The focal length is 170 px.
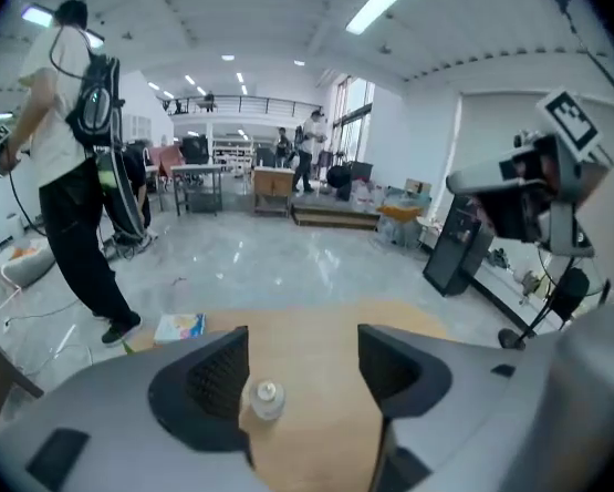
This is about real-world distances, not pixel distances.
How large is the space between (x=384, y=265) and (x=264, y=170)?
7.140 feet

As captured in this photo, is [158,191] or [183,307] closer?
[183,307]

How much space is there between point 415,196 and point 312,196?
213.3 centimetres

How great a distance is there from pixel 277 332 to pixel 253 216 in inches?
101.43

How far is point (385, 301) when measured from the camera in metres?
0.633

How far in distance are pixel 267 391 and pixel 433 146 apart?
3480 mm

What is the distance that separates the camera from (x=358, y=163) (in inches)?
132.56

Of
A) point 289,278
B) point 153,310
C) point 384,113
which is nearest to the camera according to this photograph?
point 153,310

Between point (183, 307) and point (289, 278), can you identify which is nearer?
point (183, 307)

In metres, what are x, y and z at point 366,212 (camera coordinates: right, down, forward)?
(1.204, -0.677, 3.233)

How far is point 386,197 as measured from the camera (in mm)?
2656

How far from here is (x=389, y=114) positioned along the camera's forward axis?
3.003 meters

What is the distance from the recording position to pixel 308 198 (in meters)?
3.458

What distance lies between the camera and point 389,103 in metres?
2.925

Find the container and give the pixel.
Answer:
(267,400)

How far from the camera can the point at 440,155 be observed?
2052 millimetres

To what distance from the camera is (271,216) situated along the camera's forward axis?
9.392 feet

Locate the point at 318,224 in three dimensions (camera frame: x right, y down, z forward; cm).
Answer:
(18.1, -35.3, 271.5)
